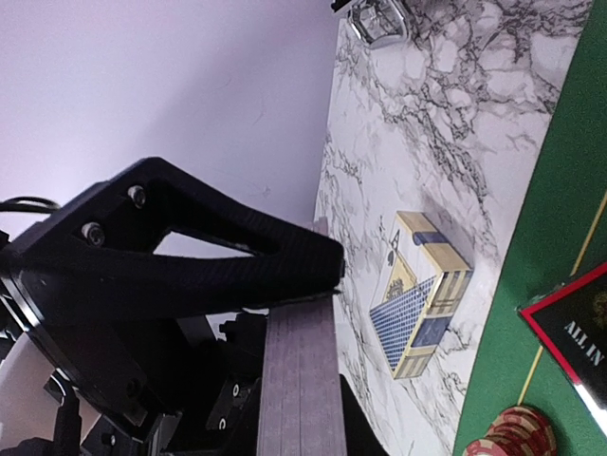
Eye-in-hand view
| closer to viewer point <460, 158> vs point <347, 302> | Point <460, 158> |
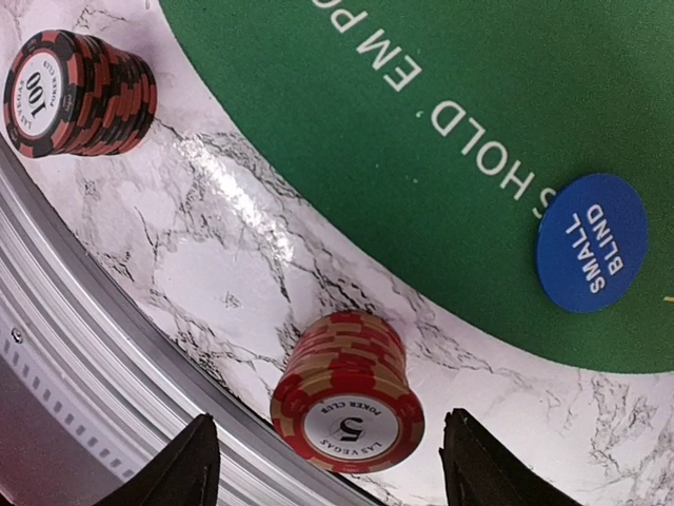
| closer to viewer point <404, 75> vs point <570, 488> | Point <404, 75> |
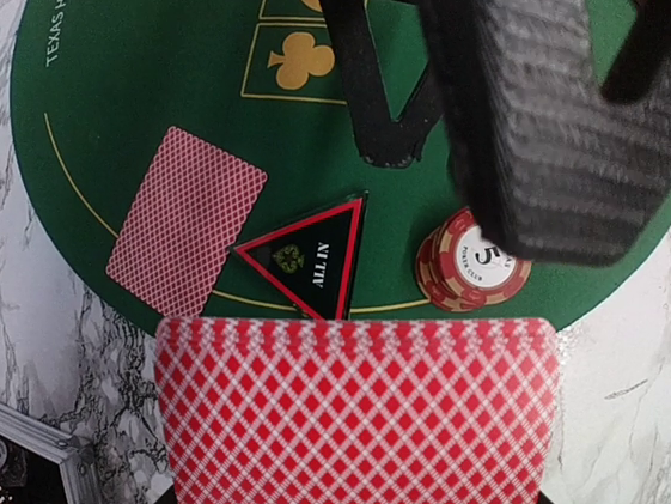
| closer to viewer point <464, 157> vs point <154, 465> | Point <464, 157> |
